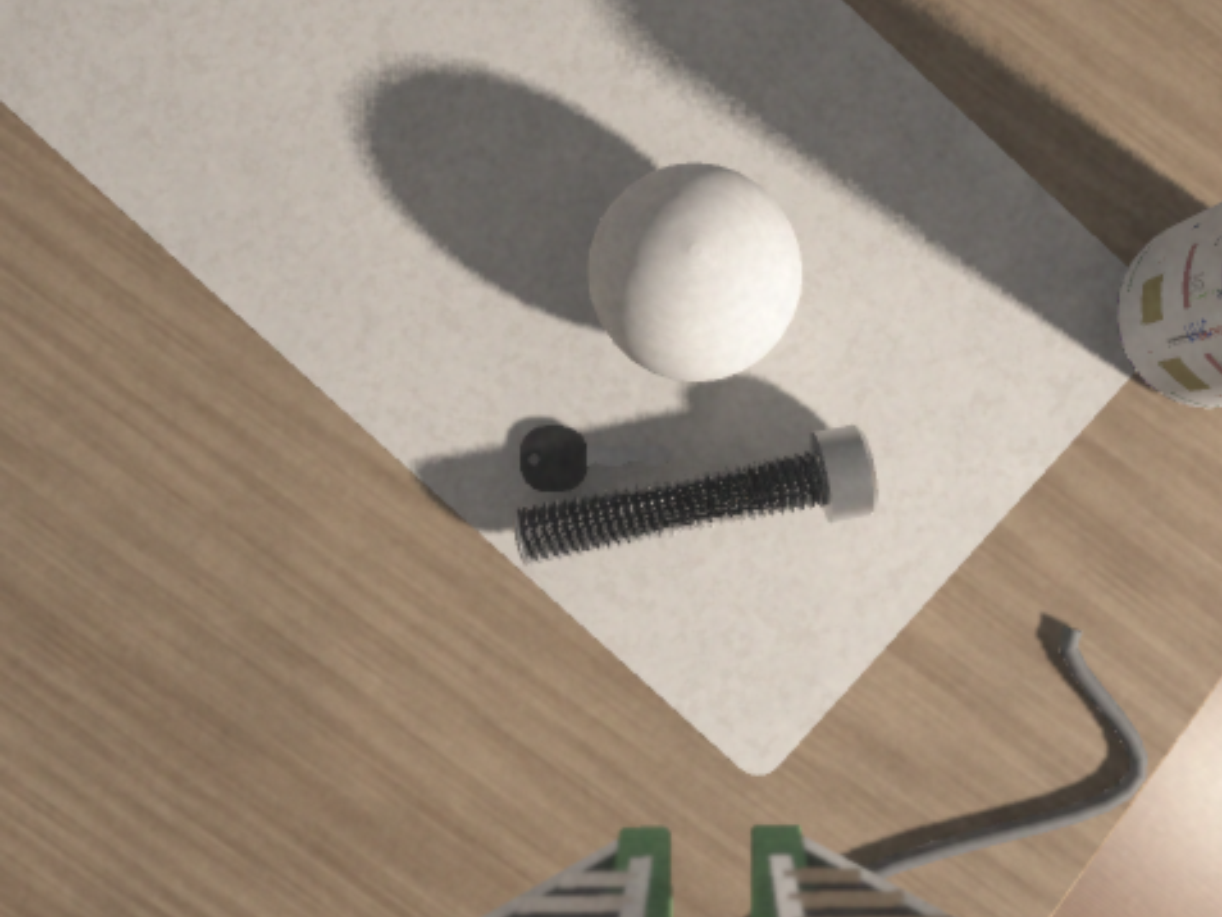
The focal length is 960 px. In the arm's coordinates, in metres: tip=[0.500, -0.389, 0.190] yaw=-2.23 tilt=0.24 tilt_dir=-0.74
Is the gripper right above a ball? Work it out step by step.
Ball: pixel (695, 272)
Going straight down, the gripper lands at: (695, 608)
Offset right in the image: about 0.001 m
Offset up in the image: about 0.103 m
Image right, in the arm's axes = (cos(yaw), sin(yaw)) = (cos(-2.23), sin(-2.23)) = (-0.612, -0.790)
Image up, in the arm's axes = (-sin(yaw), cos(yaw)) = (0.790, -0.612)
Move = offset right * image right + offset up * image up = 0.001 * (-0.612, -0.790) + 0.103 * (0.790, -0.612) = (0.081, -0.064) m
Goal = tip + move = (0.500, -0.389) + (0.081, -0.064) = (0.581, -0.453) m
Length of the move = sqrt(0.081^2 + (-0.064)^2) = 0.103 m
Lined up (within 0.02 m)? 0.103 >= 0.02, so no
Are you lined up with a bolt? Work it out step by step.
Bolt: pixel (767, 487)
Going straight down, the gripper lands at: (695, 608)
Offset right in the image: about 0.024 m
Offset up in the image: about 0.043 m
Image right, in the arm's axes = (cos(yaw), sin(yaw)) = (cos(-2.23), sin(-2.23)) = (-0.612, -0.790)
Image up, in the arm's axes = (-sin(yaw), cos(yaw)) = (0.790, -0.612)
Move = offset right * image right + offset up * image up = 0.024 * (-0.612, -0.790) + 0.043 * (0.790, -0.612) = (0.019, -0.045) m
Goal = tip + move = (0.500, -0.389) + (0.019, -0.045) = (0.519, -0.434) m
Length of the move = sqrt(0.019^2 + (-0.045)^2) = 0.049 m
Lined up (within 0.02 m)? 0.049 >= 0.02, so no
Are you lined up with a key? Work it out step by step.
Key: pixel (575, 457)
Going straight down, the gripper lands at: (695, 608)
Offset right in the image: about -0.041 m
Offset up in the image: about 0.053 m
Image right, in the arm's axes = (cos(yaw), sin(yaw)) = (cos(-2.23), sin(-2.23)) = (-0.612, -0.790)
Image up, in the arm's axes = (-sin(yaw), cos(yaw)) = (0.790, -0.612)
Move = offset right * image right + offset up * image up = -0.041 * (-0.612, -0.790) + 0.053 * (0.790, -0.612) = (0.067, 0.000) m
Goal = tip + move = (0.500, -0.389) + (0.067, 0.000) = (0.567, -0.389) m
Length of the move = sqrt(0.067^2 + 0.000^2) = 0.067 m
Lined up (within 0.02 m)? 0.067 >= 0.02, so no
